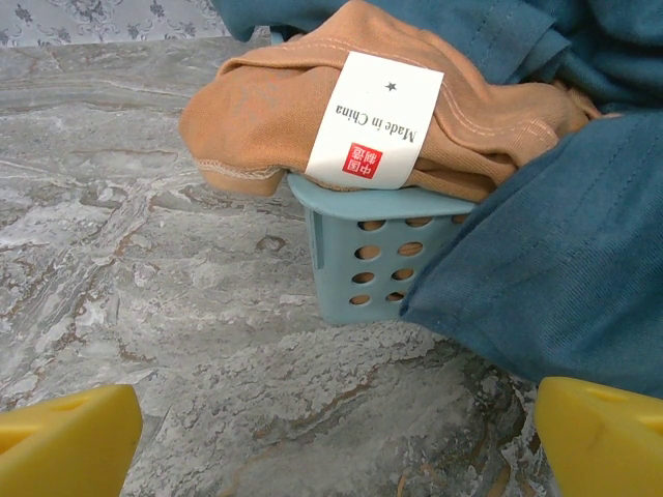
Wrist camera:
I want to know the distance between the gripper fingertips and the cloth seen at (x=546, y=284). Report lengths in centimetres. No need to be exact. Answer in JSON. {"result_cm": 6}
Shift the hand to face the dusty slate-blue t-shirt seen at (x=546, y=41): how much over and up or down? Report lengths in centimetres. No need to be exact. Answer in JSON. Positive means left and down. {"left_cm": -7, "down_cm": -8}
Let me know the depth of the dusty slate-blue t-shirt seen at (x=546, y=41). Report lengths in centimetres. No need to be exact. Answer in JSON. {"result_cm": 13}
